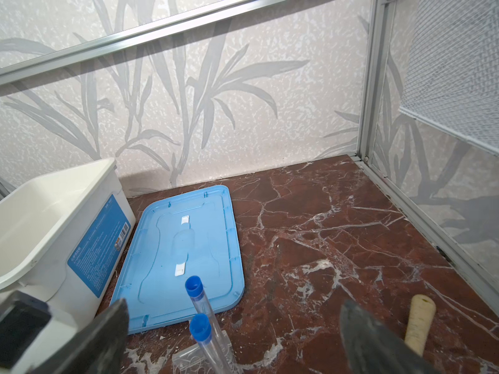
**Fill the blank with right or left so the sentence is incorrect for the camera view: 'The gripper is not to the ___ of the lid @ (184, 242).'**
Right.

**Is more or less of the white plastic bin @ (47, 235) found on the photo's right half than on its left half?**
Less.

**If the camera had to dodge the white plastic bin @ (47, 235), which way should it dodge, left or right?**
Right.

